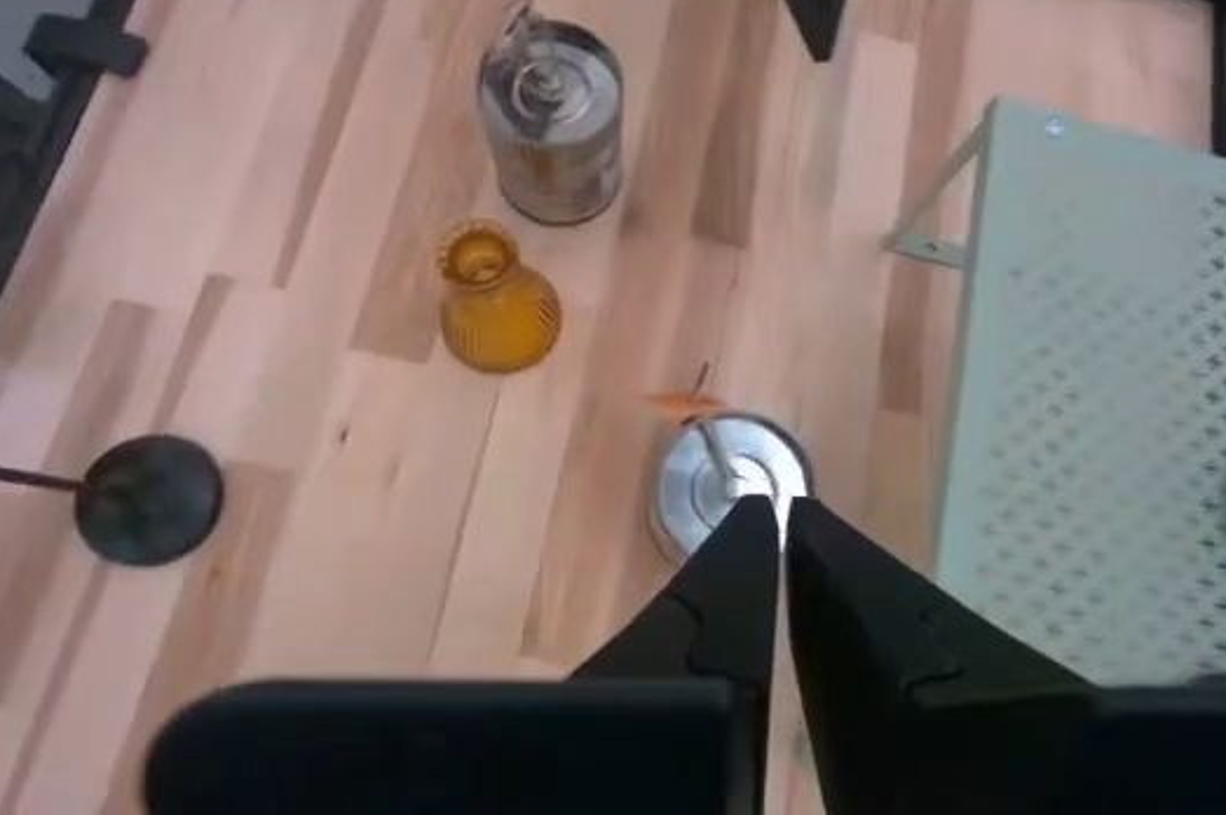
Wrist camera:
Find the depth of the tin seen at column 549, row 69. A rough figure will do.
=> Measured from the camera, the tin seen at column 549, row 69 is 39 cm away.
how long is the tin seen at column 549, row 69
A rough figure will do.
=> Judging from the image, the tin seen at column 549, row 69 is about 11 cm long.
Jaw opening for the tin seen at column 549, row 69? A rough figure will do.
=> The width of the tin seen at column 549, row 69 is 7 cm.
